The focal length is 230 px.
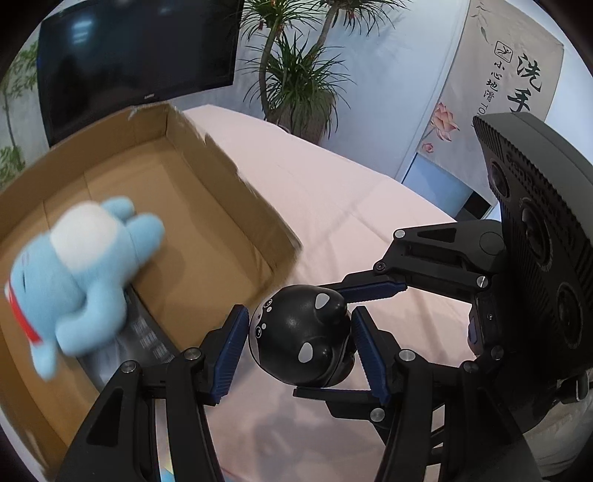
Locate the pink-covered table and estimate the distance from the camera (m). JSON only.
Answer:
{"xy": [334, 207], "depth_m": 0.477}

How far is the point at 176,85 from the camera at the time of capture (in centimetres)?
79.8

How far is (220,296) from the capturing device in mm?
289

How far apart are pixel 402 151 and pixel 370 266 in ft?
5.753

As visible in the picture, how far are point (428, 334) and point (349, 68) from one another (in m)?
1.963

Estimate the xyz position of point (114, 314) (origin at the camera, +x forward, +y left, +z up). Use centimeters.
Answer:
(16.2, 17.3, -6.4)

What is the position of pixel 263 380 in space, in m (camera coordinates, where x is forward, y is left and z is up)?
(0.243, 0.040, -0.160)

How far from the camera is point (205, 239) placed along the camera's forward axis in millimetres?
314

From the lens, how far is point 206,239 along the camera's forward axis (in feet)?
1.035

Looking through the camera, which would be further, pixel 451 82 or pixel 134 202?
pixel 451 82

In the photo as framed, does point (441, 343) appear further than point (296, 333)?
Yes

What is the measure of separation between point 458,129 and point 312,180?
5.593 ft

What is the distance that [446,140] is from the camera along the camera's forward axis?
1.456 meters

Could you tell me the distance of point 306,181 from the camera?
51.9 cm

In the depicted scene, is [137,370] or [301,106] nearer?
[137,370]

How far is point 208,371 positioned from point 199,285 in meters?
0.235

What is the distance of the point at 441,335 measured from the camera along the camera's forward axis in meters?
0.322

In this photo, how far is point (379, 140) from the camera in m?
1.740
